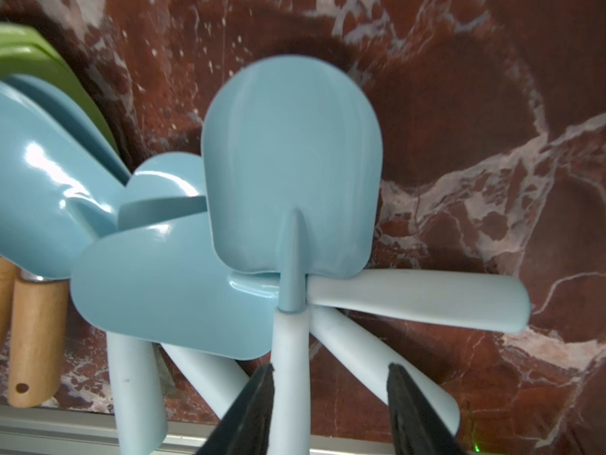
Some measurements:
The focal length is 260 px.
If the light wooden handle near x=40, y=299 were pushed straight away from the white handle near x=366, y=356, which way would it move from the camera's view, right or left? Left
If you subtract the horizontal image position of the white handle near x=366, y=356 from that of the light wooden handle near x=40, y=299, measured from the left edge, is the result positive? No
